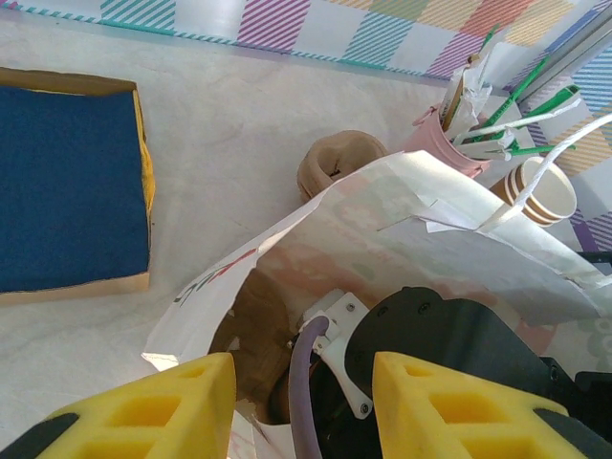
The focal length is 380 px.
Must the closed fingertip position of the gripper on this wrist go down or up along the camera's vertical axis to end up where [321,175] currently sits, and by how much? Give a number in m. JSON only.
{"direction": "up", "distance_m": 0.092}

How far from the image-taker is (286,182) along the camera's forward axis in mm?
471

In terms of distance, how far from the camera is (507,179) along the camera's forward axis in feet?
1.58

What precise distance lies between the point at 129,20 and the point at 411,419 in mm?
573

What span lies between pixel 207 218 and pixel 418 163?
29.4 cm

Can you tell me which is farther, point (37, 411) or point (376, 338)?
point (37, 411)

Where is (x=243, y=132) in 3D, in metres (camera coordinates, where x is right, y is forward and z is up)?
(-0.073, 0.476, 0.125)

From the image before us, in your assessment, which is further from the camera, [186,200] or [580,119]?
[580,119]

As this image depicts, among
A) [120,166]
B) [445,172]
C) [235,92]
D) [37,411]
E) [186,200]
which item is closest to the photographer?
[445,172]

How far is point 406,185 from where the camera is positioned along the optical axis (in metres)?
0.17

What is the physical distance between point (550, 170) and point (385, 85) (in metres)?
0.28

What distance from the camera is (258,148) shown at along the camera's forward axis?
474mm

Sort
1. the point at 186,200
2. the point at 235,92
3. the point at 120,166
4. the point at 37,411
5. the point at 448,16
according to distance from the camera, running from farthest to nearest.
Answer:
the point at 448,16 > the point at 235,92 > the point at 186,200 > the point at 120,166 > the point at 37,411

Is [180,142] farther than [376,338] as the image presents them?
Yes

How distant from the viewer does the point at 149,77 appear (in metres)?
0.46

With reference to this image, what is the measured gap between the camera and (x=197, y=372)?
0.262 feet

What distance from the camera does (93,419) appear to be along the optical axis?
6.1 centimetres

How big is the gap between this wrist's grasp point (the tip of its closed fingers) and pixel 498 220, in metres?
0.13

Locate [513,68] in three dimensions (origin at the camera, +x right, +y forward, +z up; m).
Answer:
(0.418, 0.728, 0.318)

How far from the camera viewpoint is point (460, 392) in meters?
0.07

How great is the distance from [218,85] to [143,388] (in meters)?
0.48

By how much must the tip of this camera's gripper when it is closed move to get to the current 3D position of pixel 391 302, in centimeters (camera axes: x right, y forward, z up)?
(4.6, 10.0, -0.2)

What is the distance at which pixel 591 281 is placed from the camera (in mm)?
199

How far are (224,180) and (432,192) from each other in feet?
1.02

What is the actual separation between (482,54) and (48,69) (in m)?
0.47

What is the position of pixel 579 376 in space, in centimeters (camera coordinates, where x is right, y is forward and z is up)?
(13.1, 17.5, -6.9)

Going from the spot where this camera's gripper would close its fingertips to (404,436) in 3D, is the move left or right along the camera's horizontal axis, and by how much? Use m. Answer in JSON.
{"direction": "right", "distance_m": 0.018}
